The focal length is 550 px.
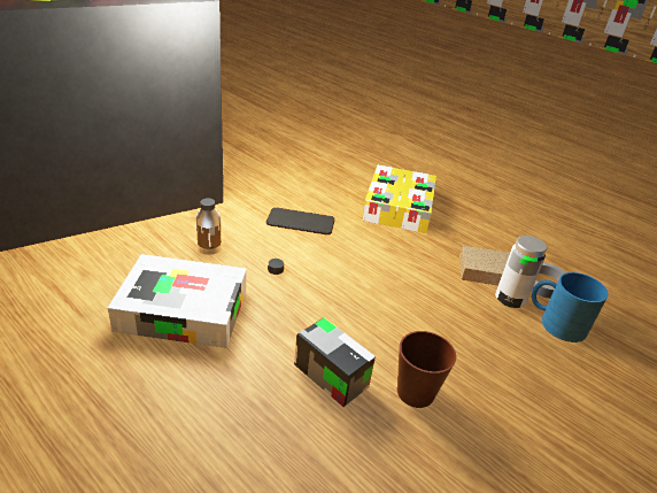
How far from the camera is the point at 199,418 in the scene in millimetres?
850

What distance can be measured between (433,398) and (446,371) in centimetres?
7.9

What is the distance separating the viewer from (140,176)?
1.209 m

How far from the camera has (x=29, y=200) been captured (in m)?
1.106

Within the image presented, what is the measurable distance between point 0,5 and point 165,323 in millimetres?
622

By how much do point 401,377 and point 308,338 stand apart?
0.539ft

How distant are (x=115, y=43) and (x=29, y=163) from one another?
293 mm

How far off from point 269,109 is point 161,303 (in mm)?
1086

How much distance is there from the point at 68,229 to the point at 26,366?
378 millimetres

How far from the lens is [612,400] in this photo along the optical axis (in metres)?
0.966

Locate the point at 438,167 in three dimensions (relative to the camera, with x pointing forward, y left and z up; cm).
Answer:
(164.3, -32.7, 23.5)

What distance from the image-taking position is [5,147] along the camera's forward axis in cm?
102.8

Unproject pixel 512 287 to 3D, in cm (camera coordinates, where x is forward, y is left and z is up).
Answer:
(111.1, -37.1, -8.4)

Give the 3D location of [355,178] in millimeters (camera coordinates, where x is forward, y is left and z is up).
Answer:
(1537, -76, 189)

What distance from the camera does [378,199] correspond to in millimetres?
1337

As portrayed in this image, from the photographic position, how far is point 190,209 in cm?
132.6

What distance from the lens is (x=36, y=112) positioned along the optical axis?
3.357 ft

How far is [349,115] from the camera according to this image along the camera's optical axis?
1.906 metres
